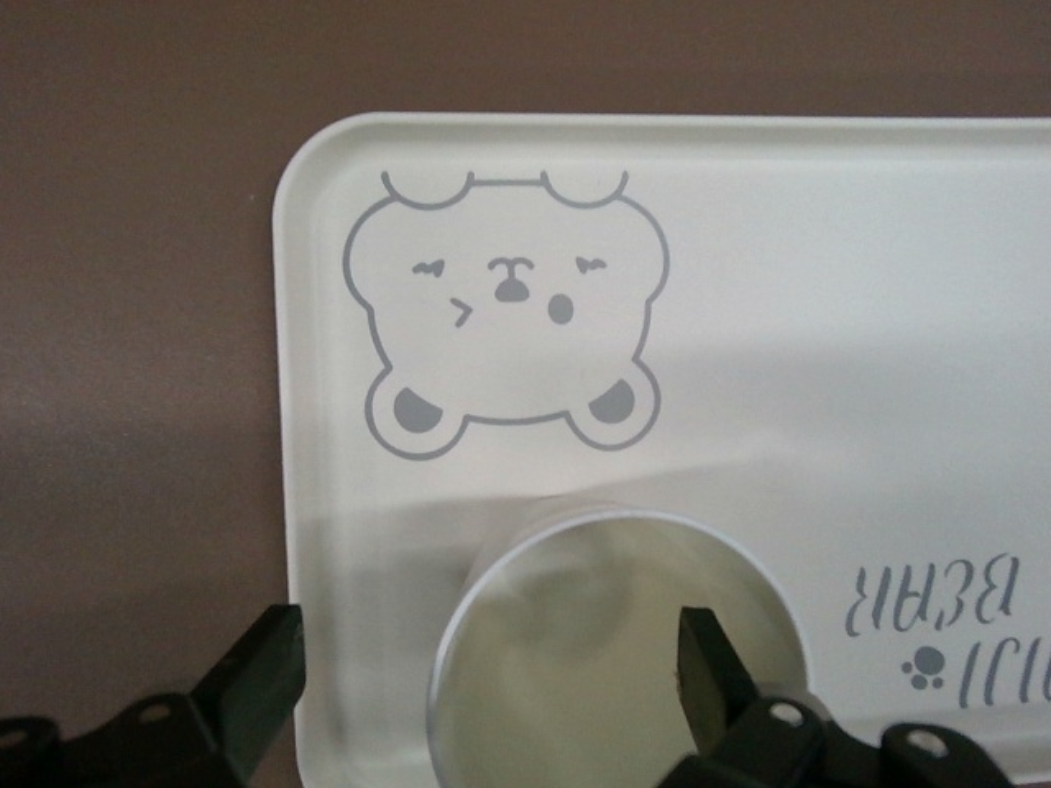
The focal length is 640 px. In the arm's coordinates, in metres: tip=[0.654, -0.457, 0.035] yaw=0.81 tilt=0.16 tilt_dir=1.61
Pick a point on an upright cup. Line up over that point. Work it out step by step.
Upright cup: pixel (575, 657)
Spot straight below the gripper: (485, 603)
Error right in the picture ≈ 0.028 m
Error up in the picture ≈ -0.019 m
Picture right, in the arm's axes = (cos(yaw), sin(yaw)) = (cos(0.81), sin(0.81)) = (0.689, 0.724)
Picture up, in the arm's axes = (-sin(yaw), cos(yaw)) = (-0.724, 0.689)
Move = error right · picture right + error up · picture up = 0.028 · (0.689, 0.724) + (-0.019) · (-0.724, 0.689) = (0.033, 0.007) m
Goal = tip + move = (0.654, -0.457) + (0.033, 0.007) = (0.687, -0.450) m
Length of the move = √(0.033² + 0.007²) = 0.034 m
Lined up before the move (within 0.02 m)? 0.034 ≥ 0.02, so no
